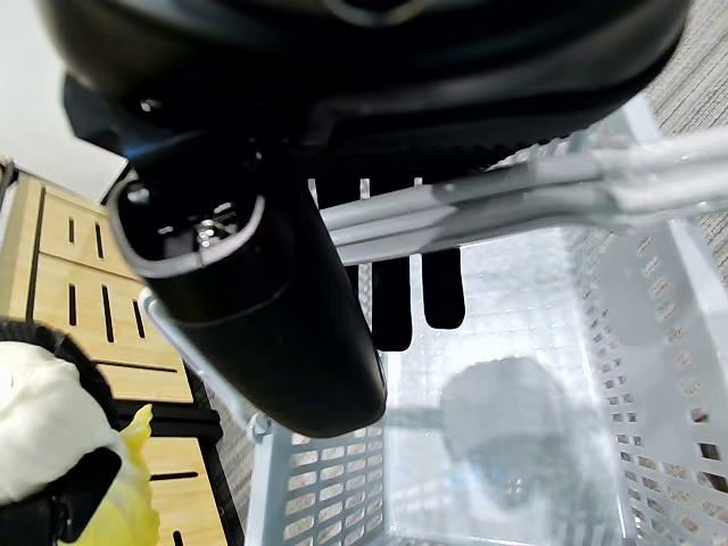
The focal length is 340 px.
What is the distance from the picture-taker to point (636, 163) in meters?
0.093

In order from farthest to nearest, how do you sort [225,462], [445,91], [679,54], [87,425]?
[225,462] → [679,54] → [87,425] → [445,91]

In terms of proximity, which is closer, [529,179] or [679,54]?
[529,179]

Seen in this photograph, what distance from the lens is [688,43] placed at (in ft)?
2.093

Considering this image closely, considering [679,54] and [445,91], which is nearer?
[445,91]

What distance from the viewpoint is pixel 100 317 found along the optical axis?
39.83 inches

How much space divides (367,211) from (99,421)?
0.554 ft

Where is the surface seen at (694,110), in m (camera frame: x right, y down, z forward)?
(0.579, -0.303, 0.591)

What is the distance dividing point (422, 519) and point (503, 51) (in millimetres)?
390

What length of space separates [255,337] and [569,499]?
13.79 inches

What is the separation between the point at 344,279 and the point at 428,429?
33.1 centimetres

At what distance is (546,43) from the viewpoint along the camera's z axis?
0.142 ft

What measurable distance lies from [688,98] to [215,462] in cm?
131.5

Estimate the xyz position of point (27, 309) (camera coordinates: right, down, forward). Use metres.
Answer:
(-0.857, 0.067, 0.871)

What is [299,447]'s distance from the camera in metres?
0.243

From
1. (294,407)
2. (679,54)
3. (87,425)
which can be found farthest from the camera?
(679,54)

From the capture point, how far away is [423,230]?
0.377 ft

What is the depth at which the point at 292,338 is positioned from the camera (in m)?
0.063

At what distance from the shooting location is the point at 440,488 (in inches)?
13.24

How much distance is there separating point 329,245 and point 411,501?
36.2cm

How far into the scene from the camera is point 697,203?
93 mm

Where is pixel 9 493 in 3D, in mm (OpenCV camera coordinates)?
(-139, 82, 130)
